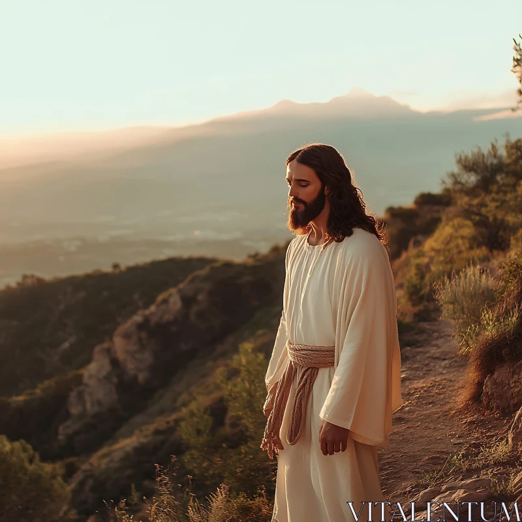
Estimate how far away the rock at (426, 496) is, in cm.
295.3
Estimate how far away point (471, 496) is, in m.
2.625
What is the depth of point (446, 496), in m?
2.752
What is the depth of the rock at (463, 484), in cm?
277.5
